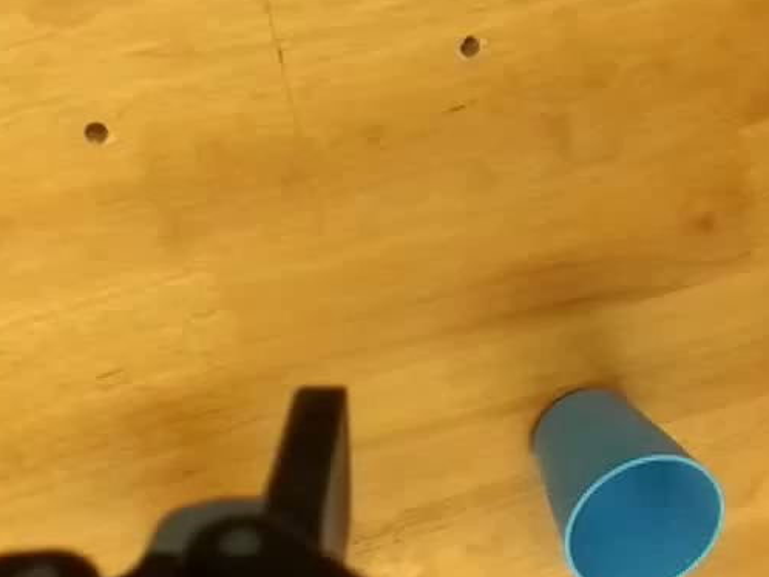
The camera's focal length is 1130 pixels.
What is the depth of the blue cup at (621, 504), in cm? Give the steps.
Real size ≈ 10.1 cm
Endpoints: (538, 421), (688, 571)
Apparent size = √((688 - 538)² + (571 - 421)²) = 212 px
Depth = focal length · real size / apparent size = 1130 · 10.1 / 212 = 53.8 cm
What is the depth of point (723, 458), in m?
0.609
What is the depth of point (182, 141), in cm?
47.2
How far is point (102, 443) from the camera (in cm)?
52.1
